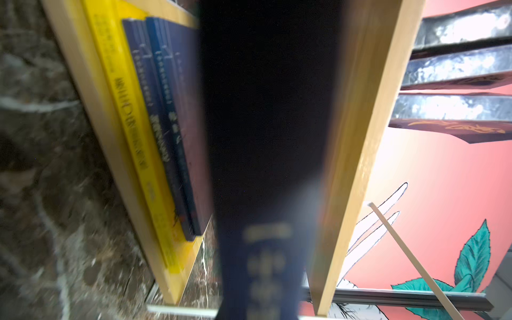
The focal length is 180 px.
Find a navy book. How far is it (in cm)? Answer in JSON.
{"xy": [134, 26], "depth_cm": 10.6}
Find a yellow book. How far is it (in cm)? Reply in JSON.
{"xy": [105, 12], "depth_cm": 9.7}
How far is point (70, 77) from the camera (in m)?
0.12
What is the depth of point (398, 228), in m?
0.57
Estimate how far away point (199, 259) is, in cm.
39.1
